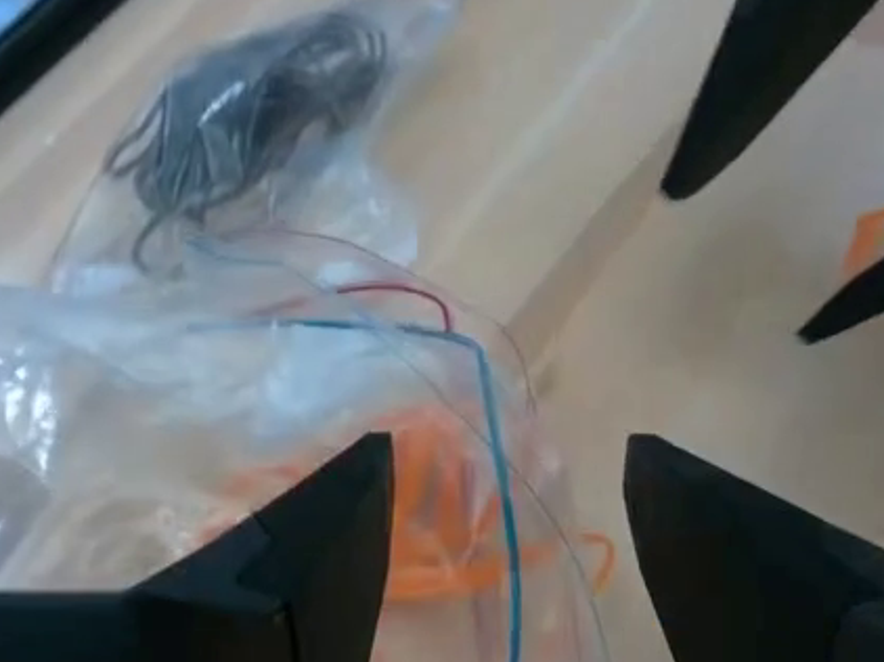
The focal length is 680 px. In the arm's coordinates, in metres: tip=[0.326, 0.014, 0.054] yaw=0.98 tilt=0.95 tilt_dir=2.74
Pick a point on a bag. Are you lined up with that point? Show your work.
Bag: at (149, 413)
Going straight down, the gripper lands at: (539, 562)
Offset right in the image ≈ -0.117 m
Offset up in the image ≈ 0.055 m
Image right, in the arm's axes = (cos(yaw), sin(yaw)) = (cos(0.98), sin(0.98)) = (0.557, 0.830)
Image up, in the arm's axes = (-sin(yaw), cos(yaw)) = (-0.830, 0.557)
Move = offset right × image right + offset up × image up = -0.117 × (0.557, 0.830) + 0.055 × (-0.830, 0.557) = (-0.111, -0.066) m
New position = tip + move = (0.326, 0.014) + (-0.111, -0.066) = (0.215, -0.052) m
Distance to move = √((-0.111)² + (-0.066)²) = 0.129 m
Lined up (within 0.02 m)? 0.129 ≥ 0.02, so no
